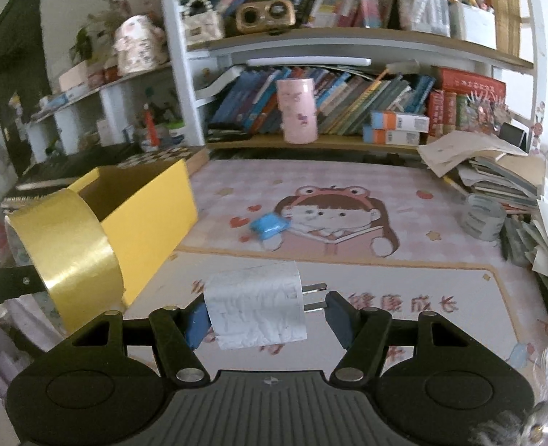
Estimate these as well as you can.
depth reading for the slick white charger at (256, 304) (centimetres): 11.4
camera-to-pink desk mat at (352, 281) distance (centimetres): 31.8
the surface at (188, 102) camera range (centimetres): 65.3
the surface at (479, 209) camera range (centimetres): 36.4
the surface at (203, 317) distance to camera (centimetres): 11.1
measured depth of the surface at (68, 124) (centimetres): 94.9
